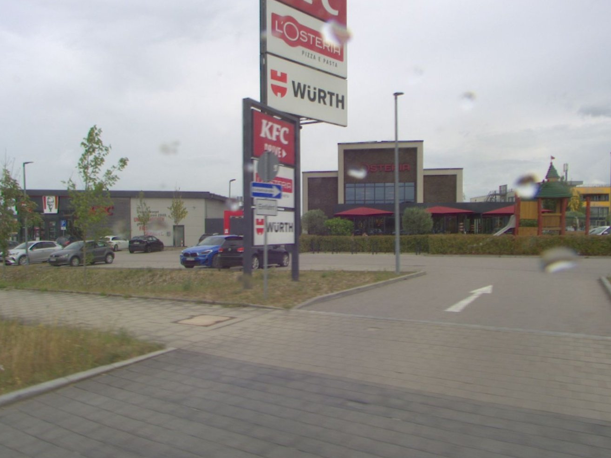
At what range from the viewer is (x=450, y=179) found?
43665 millimetres

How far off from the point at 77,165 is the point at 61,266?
9.45 metres

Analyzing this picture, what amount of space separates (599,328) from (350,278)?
8.30 meters

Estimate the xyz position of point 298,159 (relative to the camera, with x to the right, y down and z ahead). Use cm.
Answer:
(-20, -187, 1288)

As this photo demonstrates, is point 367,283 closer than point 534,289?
No

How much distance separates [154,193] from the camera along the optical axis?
163 ft

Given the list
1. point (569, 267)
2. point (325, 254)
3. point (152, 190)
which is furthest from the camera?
point (152, 190)

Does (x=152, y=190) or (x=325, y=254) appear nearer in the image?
(x=325, y=254)

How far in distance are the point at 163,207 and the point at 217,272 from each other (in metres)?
33.2

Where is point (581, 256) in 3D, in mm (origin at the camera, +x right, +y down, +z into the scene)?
(13962, 1379, 23919)

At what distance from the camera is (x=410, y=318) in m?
7.31

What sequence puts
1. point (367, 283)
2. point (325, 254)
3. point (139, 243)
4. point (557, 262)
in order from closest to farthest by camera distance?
point (367, 283)
point (557, 262)
point (325, 254)
point (139, 243)

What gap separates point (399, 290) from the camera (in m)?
11.0

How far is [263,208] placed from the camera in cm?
909

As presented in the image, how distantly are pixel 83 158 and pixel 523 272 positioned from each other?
17.2m

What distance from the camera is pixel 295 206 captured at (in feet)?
42.1

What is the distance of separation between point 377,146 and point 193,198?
20.3 meters

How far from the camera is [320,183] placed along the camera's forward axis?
44.9 m

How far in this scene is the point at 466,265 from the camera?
21.0 meters

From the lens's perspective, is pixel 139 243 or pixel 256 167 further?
pixel 139 243

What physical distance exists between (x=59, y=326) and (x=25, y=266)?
22735 mm

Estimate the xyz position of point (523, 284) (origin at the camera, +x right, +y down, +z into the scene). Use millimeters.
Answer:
(5820, 1432, 12521)

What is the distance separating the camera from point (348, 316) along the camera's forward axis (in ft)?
24.8
